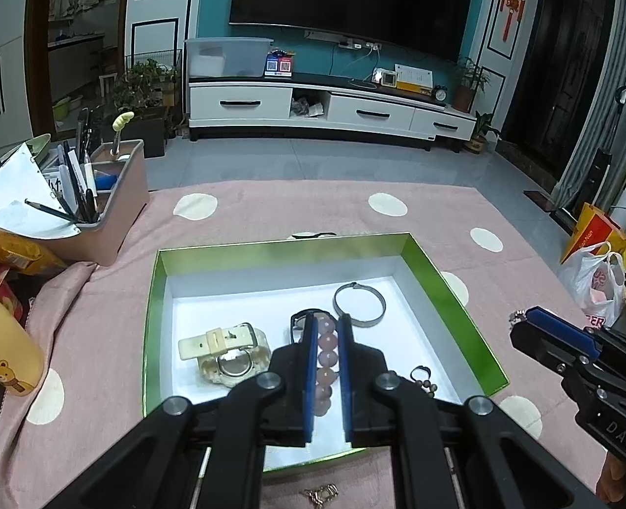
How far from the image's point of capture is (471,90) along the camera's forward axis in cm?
192.0

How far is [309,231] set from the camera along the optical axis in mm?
438

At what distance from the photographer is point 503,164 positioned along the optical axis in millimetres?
2281

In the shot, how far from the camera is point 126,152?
14.54 inches

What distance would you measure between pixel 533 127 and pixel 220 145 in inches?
112.88

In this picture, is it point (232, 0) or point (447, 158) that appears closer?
point (232, 0)

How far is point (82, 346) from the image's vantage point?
0.241 metres

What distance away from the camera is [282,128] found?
1.769 m

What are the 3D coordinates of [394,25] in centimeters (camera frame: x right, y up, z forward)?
(54.3, 156.4, 157.2)

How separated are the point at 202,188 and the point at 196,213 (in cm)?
6.5

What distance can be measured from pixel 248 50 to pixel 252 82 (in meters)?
0.196

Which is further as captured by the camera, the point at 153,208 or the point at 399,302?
the point at 153,208

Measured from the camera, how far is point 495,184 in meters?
1.858

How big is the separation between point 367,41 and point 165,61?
135.1cm

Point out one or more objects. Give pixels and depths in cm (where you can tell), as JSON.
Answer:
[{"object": "silver bangle", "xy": [358, 303]}, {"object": "pale pink bead bracelet", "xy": [326, 356]}, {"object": "green box", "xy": [453, 307], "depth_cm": 27.1}, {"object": "pink organizer", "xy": [114, 208], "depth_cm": 32.4}, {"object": "cream watch", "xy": [227, 352]}]

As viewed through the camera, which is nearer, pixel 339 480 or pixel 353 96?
pixel 339 480

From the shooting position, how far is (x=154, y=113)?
4.610 ft

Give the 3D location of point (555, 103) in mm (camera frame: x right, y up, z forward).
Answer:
(2337, 1447, 1927)
